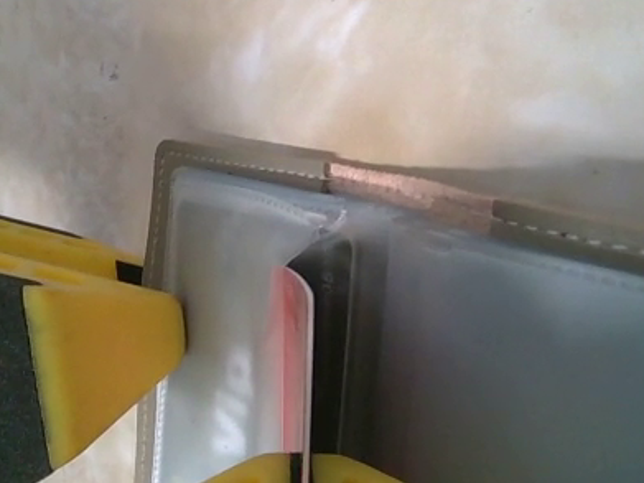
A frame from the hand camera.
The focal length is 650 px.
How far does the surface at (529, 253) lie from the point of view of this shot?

About 9.3 cm.

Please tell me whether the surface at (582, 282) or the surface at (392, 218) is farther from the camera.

The surface at (392, 218).

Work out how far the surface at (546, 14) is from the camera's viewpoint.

About 9.1 cm.

